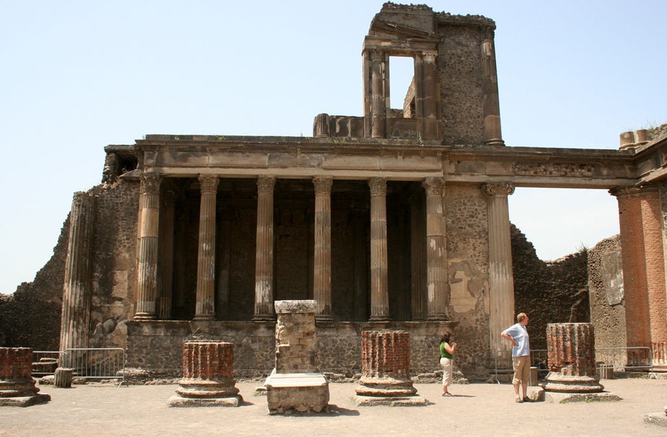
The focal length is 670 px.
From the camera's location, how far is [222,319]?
23734mm

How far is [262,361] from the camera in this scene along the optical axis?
61.0ft

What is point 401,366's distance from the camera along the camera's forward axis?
12.3m

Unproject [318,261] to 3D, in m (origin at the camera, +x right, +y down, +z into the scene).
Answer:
(-0.45, 1.27, 19.72)

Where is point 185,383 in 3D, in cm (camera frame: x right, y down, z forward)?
(-262, 292, 1200)

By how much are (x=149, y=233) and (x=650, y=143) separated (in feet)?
49.3

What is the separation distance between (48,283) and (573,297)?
2009 cm

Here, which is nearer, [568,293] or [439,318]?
[439,318]

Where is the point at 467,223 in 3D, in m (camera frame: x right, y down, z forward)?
(4.12, 0.15, 20.78)

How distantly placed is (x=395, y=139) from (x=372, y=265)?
3.83m

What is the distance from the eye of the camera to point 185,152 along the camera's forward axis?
1992cm

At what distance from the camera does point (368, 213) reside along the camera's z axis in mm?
25266

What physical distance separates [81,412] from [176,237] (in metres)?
12.5

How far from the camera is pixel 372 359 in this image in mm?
12320

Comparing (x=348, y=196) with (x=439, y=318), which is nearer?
(x=439, y=318)

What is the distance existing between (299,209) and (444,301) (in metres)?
7.79

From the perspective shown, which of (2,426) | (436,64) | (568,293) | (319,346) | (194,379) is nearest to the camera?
(2,426)

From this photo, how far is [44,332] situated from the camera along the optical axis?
79.9ft

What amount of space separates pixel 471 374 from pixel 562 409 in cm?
882

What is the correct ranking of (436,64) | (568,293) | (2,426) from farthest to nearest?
(568,293) → (436,64) → (2,426)

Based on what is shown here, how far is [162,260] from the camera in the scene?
21.2m

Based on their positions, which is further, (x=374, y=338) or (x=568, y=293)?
(x=568, y=293)

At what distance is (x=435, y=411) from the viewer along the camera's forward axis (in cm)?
1111
